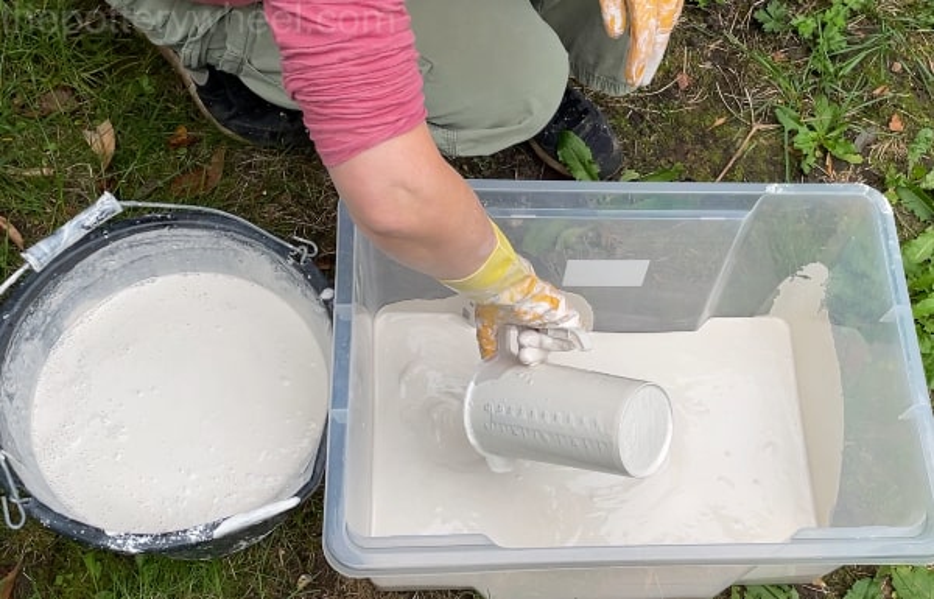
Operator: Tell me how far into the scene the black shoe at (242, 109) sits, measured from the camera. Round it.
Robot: Close to 1.6 m.
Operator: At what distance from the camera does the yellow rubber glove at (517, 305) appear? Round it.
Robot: It's 1.3 m away.
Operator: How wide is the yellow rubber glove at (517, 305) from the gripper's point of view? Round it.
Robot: Somewhere near 0.1 m.
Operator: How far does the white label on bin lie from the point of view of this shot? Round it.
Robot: About 1.5 m from the camera.
